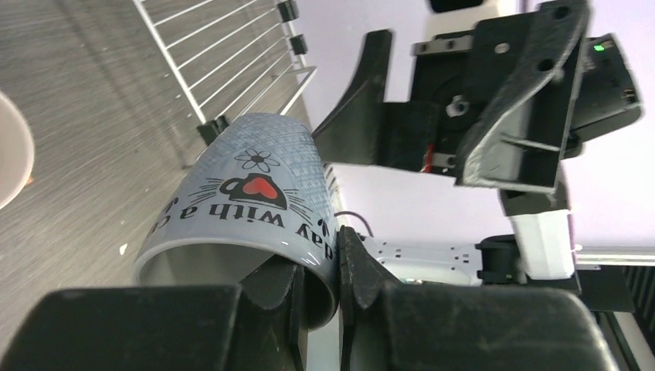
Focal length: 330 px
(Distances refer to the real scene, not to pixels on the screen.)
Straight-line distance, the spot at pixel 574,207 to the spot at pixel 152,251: 90 centimetres.
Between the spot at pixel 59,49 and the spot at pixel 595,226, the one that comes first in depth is the spot at pixel 59,49.
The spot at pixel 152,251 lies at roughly 10 centimetres from the camera.
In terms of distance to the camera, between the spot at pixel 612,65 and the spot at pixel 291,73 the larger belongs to the spot at pixel 291,73.
